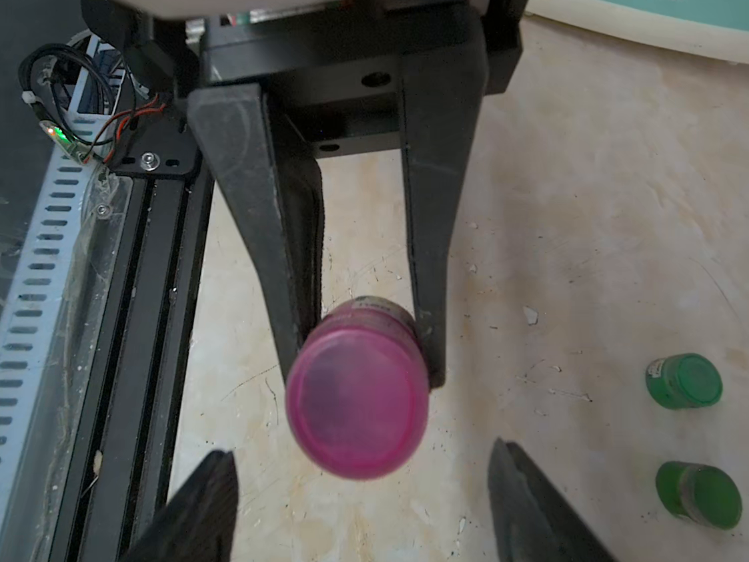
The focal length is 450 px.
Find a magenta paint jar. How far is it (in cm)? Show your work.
Pixel: (360, 376)
Edges: (286, 387), (428, 387)
Apparent size = 428 − 286 = 142 px
True size ≈ 3.3 cm
Depth = focal length × true size / apparent size = 450 × 3.3 / 142 = 10.5 cm
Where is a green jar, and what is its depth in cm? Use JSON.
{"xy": [685, 385], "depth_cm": 31.0}
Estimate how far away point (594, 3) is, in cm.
44.0
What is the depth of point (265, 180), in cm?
11.0
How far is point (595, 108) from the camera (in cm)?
44.3
